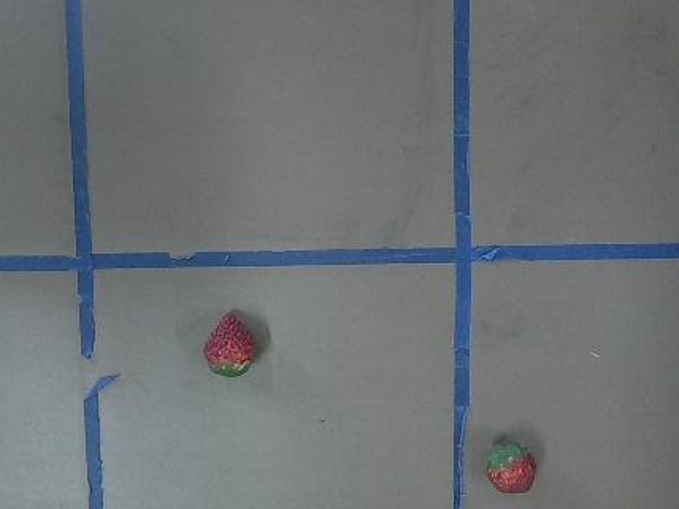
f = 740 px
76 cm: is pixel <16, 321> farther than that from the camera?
no
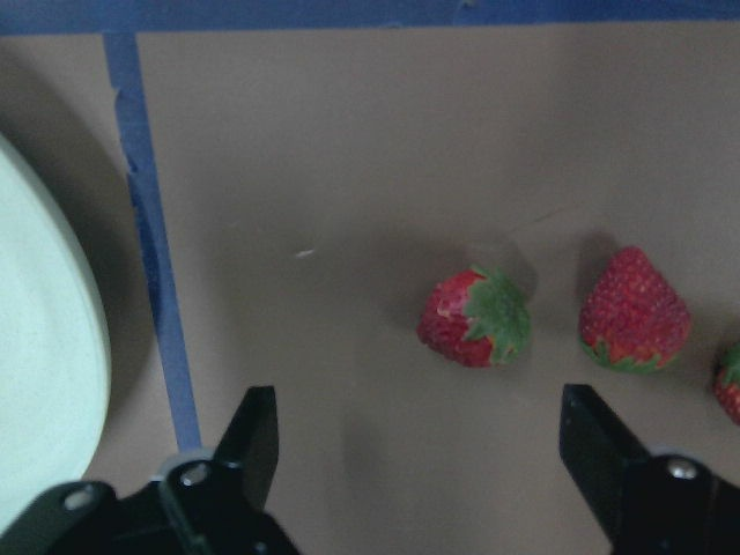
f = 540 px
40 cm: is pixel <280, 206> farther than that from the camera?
no
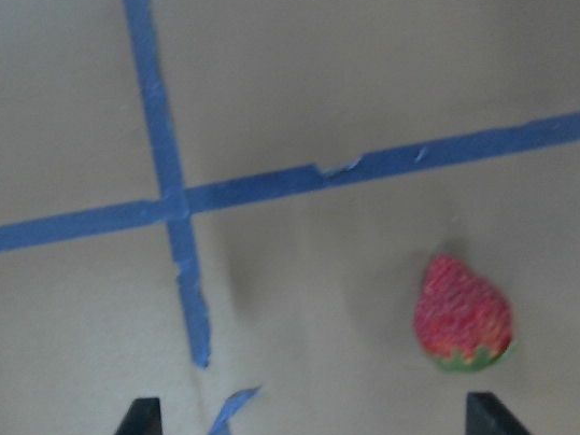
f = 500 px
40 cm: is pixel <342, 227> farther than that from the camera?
no
